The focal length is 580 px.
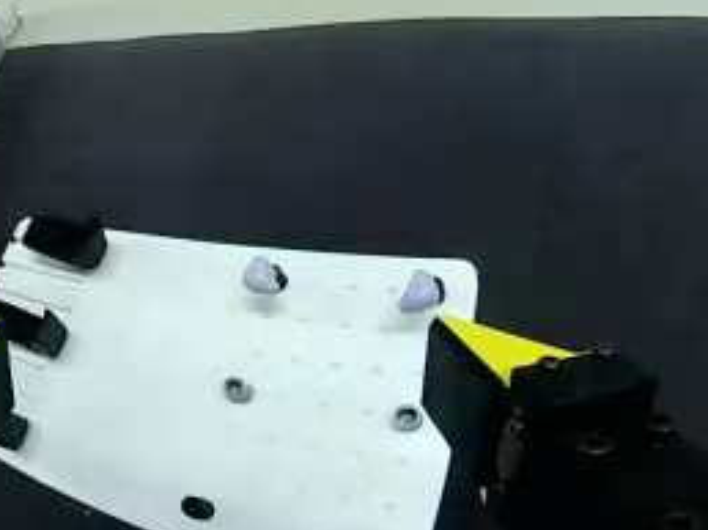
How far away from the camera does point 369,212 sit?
12.11 inches

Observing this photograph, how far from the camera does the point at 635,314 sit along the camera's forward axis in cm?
24.8

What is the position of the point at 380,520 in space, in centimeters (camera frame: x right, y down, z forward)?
(1.5, 10.9, 23.1)

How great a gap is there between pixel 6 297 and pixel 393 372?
24.7 cm

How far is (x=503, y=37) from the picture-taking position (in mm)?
345

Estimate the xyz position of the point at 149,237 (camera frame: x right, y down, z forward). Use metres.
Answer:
(-0.119, -0.014, 0.328)

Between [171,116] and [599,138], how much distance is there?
0.918ft

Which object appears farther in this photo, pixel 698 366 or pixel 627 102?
pixel 627 102

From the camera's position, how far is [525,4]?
4.672ft

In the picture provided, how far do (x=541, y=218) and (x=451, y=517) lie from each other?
14.7 centimetres

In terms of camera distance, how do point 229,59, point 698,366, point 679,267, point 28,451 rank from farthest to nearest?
point 229,59 > point 28,451 > point 679,267 > point 698,366

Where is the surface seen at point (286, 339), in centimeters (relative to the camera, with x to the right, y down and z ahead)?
(-3.1, 3.6, 28.1)

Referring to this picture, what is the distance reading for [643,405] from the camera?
85 millimetres

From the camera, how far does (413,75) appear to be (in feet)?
1.139

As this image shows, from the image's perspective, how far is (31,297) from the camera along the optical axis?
1.061ft

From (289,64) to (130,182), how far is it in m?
0.135

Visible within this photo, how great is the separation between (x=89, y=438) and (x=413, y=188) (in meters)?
0.215

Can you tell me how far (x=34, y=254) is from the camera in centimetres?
33.9

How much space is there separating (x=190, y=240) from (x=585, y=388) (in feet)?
0.892

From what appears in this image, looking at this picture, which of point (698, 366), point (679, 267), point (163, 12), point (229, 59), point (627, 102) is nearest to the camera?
point (698, 366)

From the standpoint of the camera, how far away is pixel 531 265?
0.273 metres

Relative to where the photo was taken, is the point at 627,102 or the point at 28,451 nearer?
the point at 28,451

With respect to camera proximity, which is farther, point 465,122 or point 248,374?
point 465,122
